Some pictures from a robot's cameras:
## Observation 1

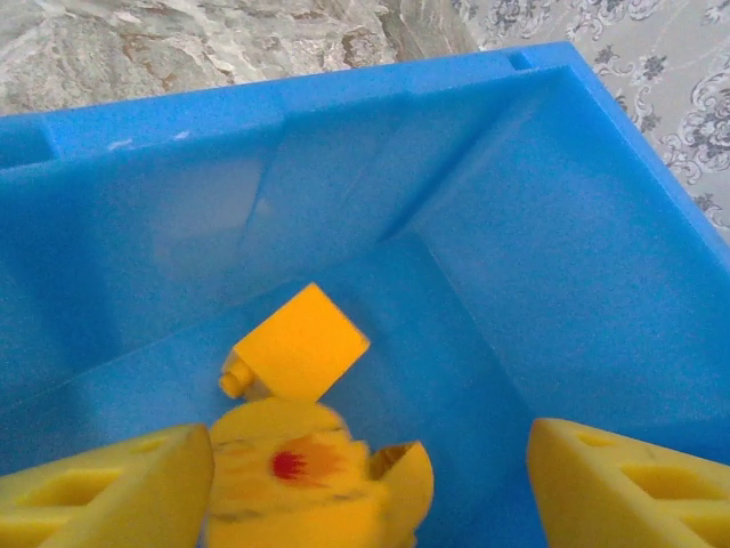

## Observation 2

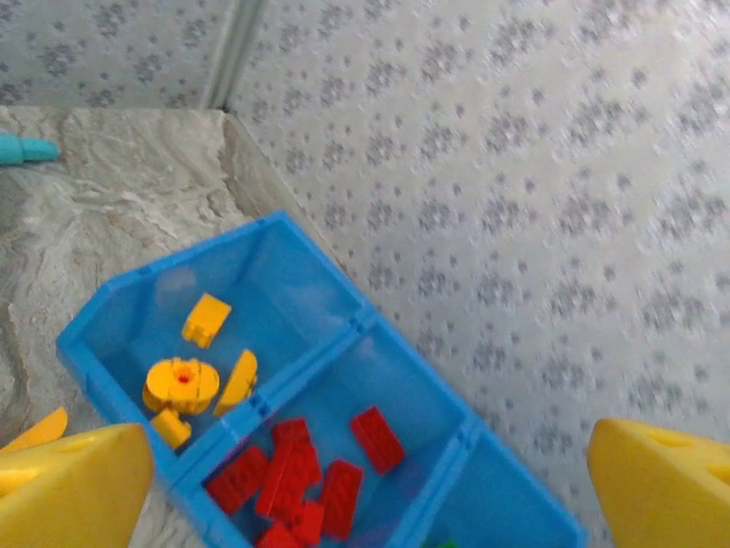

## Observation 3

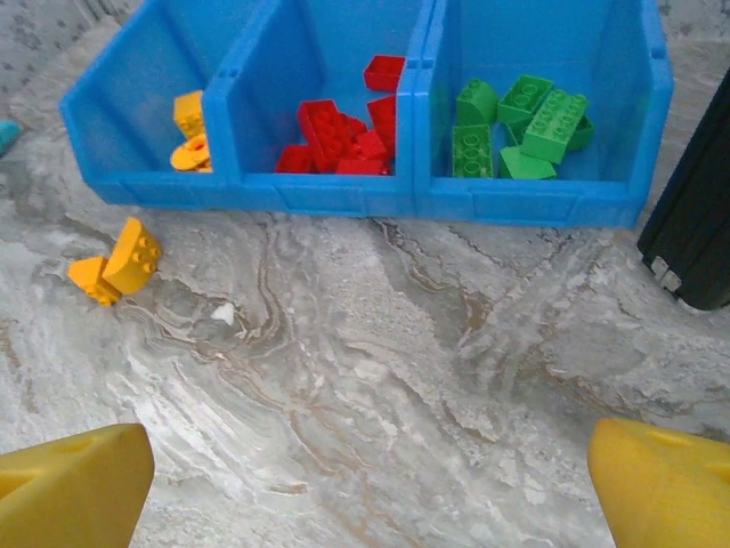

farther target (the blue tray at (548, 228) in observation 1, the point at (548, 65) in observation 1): blue tray at (548, 228) in observation 1
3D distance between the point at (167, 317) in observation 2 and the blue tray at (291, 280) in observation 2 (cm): 13.7
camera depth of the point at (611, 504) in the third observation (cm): 8.7
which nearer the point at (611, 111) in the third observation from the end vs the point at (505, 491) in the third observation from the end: point at (611, 111) in the third observation from the end
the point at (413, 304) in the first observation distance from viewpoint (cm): 21.7
